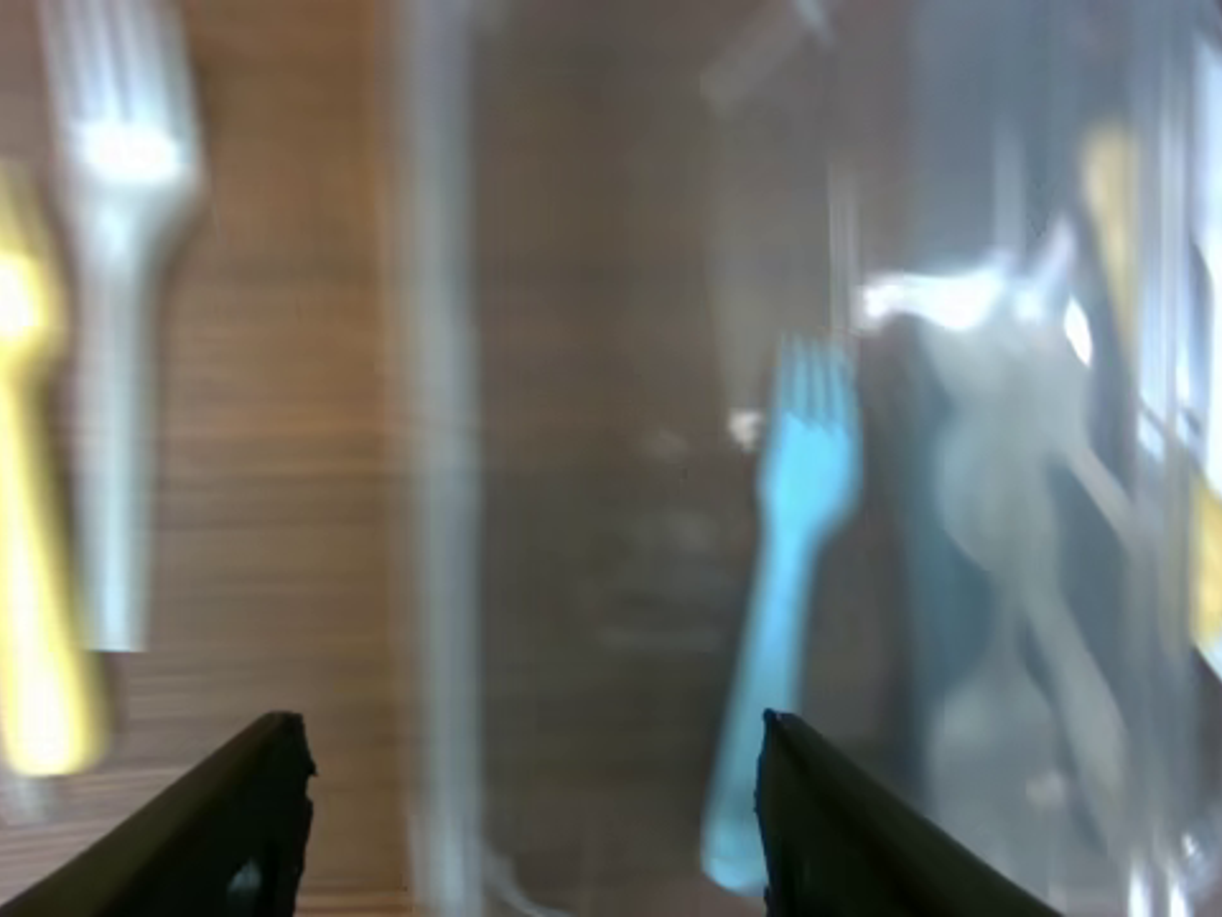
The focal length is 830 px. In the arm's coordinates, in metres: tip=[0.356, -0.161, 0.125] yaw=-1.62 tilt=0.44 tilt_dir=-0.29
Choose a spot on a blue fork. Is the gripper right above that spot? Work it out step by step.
Blue fork: at (810, 454)
Going straight down, the gripper lands at: (477, 566)
Error right in the picture ≈ 0.098 m
Error up in the picture ≈ 0.033 m
Picture right, in the arm's axes = (cos(yaw), sin(yaw)) = (cos(-1.62), sin(-1.62)) = (-0.049, -0.999)
Picture up, in the arm's axes = (-sin(yaw), cos(yaw)) = (0.999, -0.049)
Move = error right · picture right + error up · picture up = 0.098 · (-0.049, -0.999) + 0.033 · (0.999, -0.049) = (0.028, -0.100) m
Target = tip + move = (0.356, -0.161) + (0.028, -0.100) = (0.384, -0.261) m
Length of the move = √(0.028² + (-0.100)²) = 0.104 m
Lined up (within 0.02 m)? 0.104 ≥ 0.02, so no
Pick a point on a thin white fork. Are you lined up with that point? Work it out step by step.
Thin white fork: at (115, 49)
Going straight down, the gripper lands at: (477, 566)
Error right in the picture ≈ -0.096 m
Error up in the picture ≈ 0.135 m
Picture right, in the arm's axes = (cos(yaw), sin(yaw)) = (cos(-1.62), sin(-1.62)) = (-0.049, -0.999)
Picture up, in the arm's axes = (-sin(yaw), cos(yaw)) = (0.999, -0.049)
Move = error right · picture right + error up · picture up = -0.096 · (-0.049, -0.999) + 0.135 · (0.999, -0.049) = (0.140, 0.089) m
Target = tip + move = (0.356, -0.161) + (0.140, 0.089) = (0.496, -0.072) m
Length of the move = √(0.140² + 0.089²) = 0.166 m
Lined up (within 0.02 m)? 0.166 ≥ 0.02, so no
